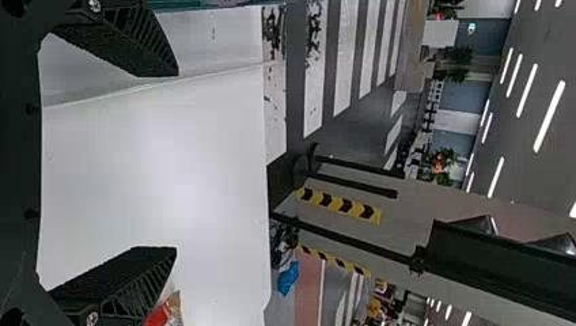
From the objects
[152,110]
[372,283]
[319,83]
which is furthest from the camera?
[372,283]

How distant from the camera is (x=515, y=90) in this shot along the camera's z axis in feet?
26.203

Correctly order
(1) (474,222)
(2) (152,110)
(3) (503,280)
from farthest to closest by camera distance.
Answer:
(1) (474,222) > (3) (503,280) > (2) (152,110)

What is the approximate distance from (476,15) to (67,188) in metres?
15.971

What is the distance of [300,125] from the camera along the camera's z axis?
261.0 centimetres

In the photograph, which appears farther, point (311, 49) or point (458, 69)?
point (458, 69)

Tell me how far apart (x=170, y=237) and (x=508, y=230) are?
8.787ft

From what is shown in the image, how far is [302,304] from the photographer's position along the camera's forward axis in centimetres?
377.1

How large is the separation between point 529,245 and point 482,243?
0.195m

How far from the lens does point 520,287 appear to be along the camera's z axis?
1.417 meters

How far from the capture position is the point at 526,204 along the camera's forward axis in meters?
5.070

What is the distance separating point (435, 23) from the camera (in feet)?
23.739

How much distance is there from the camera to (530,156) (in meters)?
5.486

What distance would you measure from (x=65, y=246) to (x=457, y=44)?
15.822 metres

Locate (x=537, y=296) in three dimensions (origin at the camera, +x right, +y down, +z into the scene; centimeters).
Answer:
(116.8, 63.5, 137.0)

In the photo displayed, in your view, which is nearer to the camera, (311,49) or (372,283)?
(311,49)

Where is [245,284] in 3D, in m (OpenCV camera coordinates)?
(-0.109, 0.314, 0.749)

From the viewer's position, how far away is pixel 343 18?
9.566 ft

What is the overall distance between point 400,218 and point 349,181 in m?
0.528

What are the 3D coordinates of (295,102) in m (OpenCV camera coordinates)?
(0.060, -0.486, 2.424)

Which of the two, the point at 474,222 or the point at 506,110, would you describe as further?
the point at 506,110

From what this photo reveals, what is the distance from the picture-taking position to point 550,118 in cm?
489.8

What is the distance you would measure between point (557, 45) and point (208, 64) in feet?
24.868
